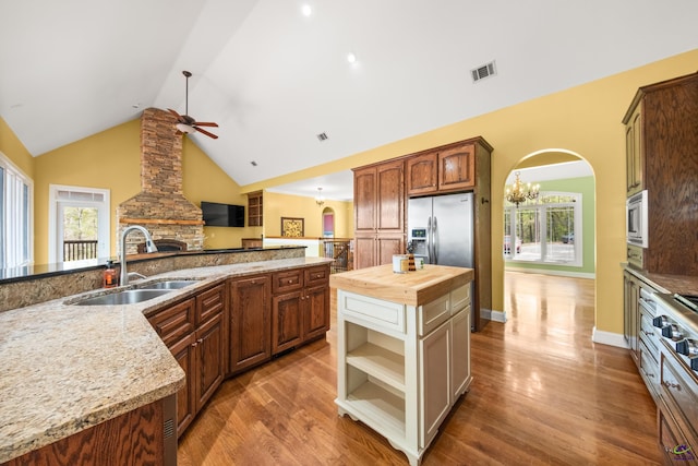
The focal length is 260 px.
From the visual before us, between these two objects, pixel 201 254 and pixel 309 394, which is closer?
pixel 309 394

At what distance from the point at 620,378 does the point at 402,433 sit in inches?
82.1

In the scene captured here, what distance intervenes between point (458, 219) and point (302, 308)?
7.15ft

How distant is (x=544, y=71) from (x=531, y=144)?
0.81m

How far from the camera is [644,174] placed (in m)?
2.11

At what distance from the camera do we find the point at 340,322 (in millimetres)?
1759

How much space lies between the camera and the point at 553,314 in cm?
377

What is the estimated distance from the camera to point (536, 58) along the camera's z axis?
285cm

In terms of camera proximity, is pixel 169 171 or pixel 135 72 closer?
pixel 135 72

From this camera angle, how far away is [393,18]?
2.84 metres

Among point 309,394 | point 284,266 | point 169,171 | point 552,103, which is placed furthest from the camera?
point 169,171

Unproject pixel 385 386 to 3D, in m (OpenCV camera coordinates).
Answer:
(0.26, 1.11, 1.88)

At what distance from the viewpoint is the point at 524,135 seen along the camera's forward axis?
3357 millimetres

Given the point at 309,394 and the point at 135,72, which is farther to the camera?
the point at 135,72

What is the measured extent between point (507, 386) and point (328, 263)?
6.59ft

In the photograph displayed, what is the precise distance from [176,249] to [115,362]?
22.3ft

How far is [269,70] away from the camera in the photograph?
161 inches

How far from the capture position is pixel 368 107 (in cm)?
415

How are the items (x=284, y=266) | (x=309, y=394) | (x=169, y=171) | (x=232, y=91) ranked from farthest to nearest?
(x=169, y=171) → (x=232, y=91) → (x=284, y=266) → (x=309, y=394)

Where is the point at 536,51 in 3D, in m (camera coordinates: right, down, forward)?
(2.02, -1.95, 2.79)

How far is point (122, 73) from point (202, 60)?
1136 millimetres

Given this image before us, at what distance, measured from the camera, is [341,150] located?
5379 millimetres

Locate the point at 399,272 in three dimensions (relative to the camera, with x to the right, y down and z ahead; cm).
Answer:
(36, 28, 184)
